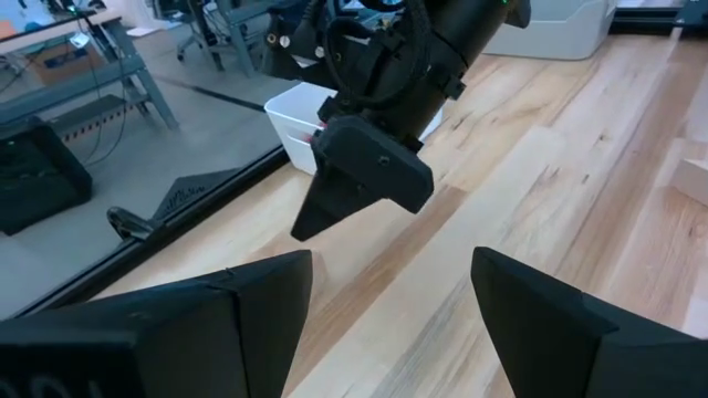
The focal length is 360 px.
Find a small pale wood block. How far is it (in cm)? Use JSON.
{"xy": [689, 180], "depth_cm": 30.1}
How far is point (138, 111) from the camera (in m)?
3.199
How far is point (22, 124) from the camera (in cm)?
209.3
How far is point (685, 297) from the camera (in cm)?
24.1
